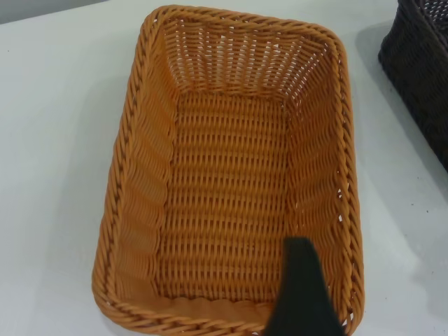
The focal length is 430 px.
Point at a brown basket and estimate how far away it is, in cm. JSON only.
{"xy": [231, 176], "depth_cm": 43.3}
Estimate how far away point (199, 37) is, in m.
0.431
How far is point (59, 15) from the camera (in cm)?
50.4
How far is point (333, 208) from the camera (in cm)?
36.4
